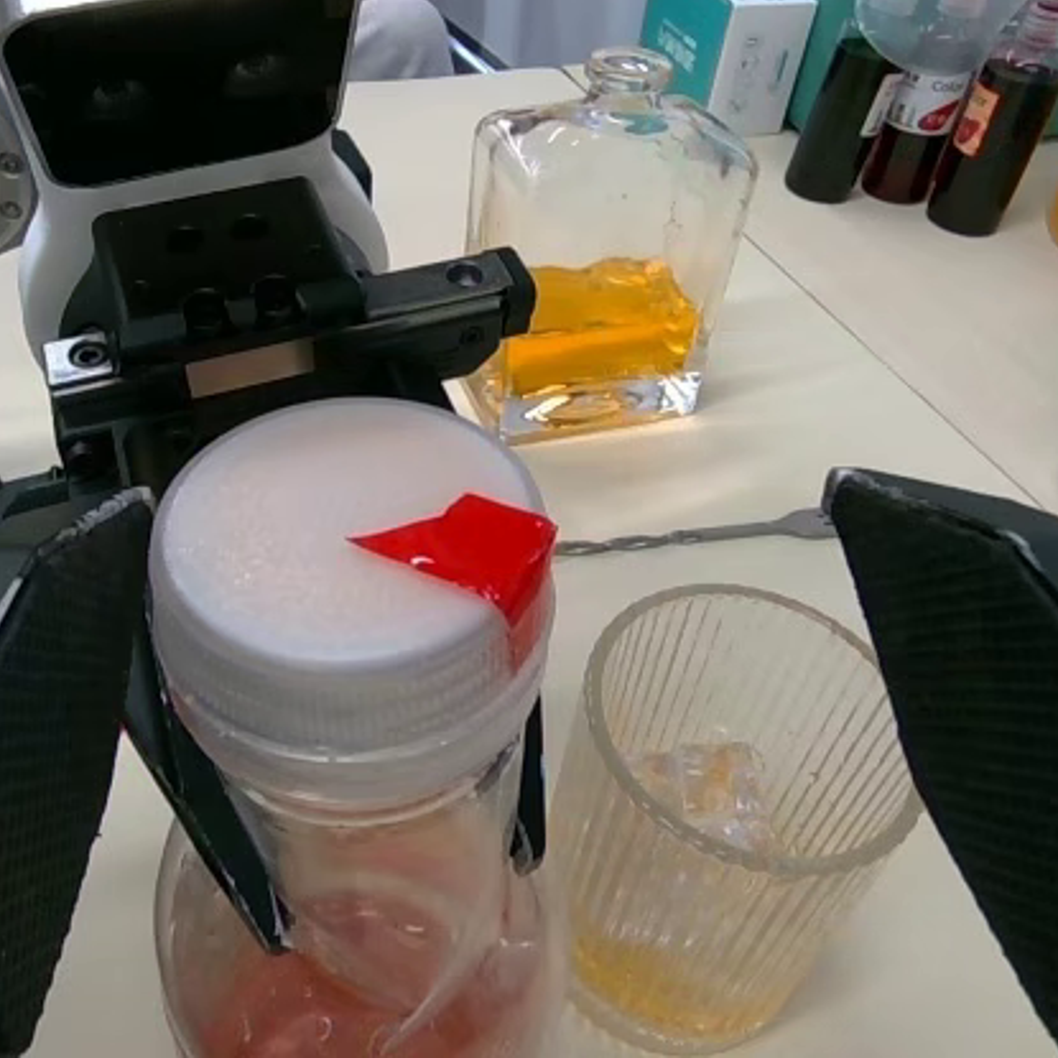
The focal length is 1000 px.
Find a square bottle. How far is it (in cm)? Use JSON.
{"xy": [608, 258], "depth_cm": 37.5}
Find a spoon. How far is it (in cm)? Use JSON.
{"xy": [704, 534], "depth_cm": 37.3}
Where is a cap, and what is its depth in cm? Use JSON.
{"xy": [347, 562], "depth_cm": 9.6}
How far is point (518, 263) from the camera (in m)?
0.144
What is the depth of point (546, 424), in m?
0.399
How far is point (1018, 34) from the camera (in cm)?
49.5
